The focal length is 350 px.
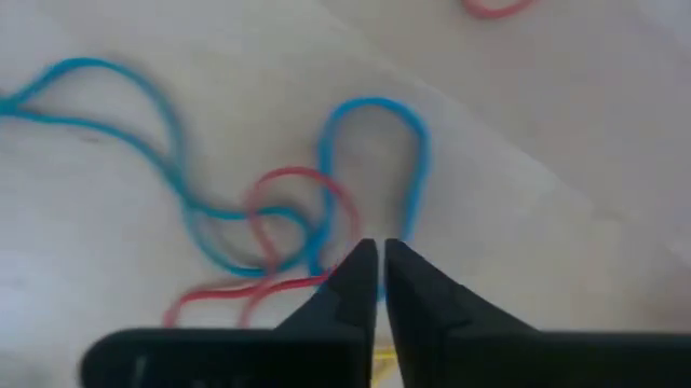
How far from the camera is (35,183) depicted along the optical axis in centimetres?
11.8

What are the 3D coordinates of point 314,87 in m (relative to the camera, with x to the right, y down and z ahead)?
(-0.009, -0.031, 0.106)

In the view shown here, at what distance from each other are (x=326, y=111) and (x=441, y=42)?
39 millimetres

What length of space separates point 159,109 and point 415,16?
82 mm

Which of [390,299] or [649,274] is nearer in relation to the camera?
[390,299]

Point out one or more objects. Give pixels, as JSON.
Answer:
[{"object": "blue band", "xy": [422, 162]}]

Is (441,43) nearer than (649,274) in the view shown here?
Yes

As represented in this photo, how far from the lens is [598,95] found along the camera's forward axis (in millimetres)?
104

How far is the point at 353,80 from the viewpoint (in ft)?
0.34

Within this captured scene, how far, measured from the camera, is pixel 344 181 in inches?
4.51

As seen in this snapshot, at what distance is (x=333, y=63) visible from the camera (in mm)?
103

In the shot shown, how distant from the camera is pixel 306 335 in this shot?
0.114 feet

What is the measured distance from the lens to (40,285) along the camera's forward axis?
0.13 metres

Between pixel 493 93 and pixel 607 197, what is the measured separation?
5.2 cm

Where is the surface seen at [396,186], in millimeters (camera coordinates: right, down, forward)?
(17, -1, 114)

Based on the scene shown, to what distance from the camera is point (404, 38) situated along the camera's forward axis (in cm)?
10.1

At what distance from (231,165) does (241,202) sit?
0.01 meters

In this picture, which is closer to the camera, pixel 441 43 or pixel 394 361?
pixel 441 43
